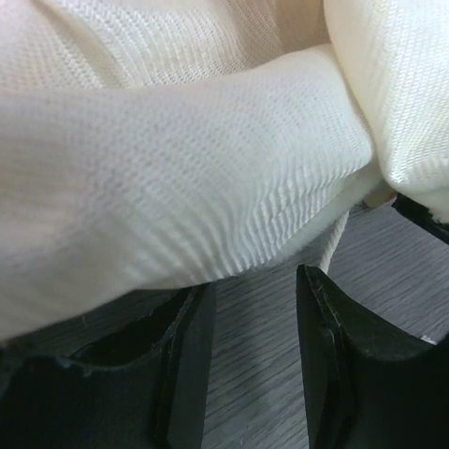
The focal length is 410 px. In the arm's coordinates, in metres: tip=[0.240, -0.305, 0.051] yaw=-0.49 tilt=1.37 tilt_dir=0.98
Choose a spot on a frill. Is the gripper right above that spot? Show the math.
Frill: at (155, 187)
Going straight down, the gripper lands at: (261, 274)
Offset right in the image ≈ -0.053 m
Offset up in the image ≈ -0.024 m (measured in the arm's xy plane; from this camera angle, the point appears above the landing spot)
Image right, in the arm's axes = (cos(yaw), sin(yaw)) = (cos(-0.49), sin(-0.49)) = (0.882, -0.471)
Image up, in the arm's axes = (-sin(yaw), cos(yaw)) = (0.471, 0.882)
Move = offset right × image right + offset up × image up = -0.053 × (0.882, -0.471) + (-0.024) × (0.471, 0.882) = (-0.058, 0.004) m
New position = tip + move = (0.240, -0.305) + (-0.058, 0.004) = (0.182, -0.301) m
Distance to move = √((-0.058)² + 0.004²) = 0.058 m
Lined up (within 0.02 m)? 0.058 ≥ 0.02, so no
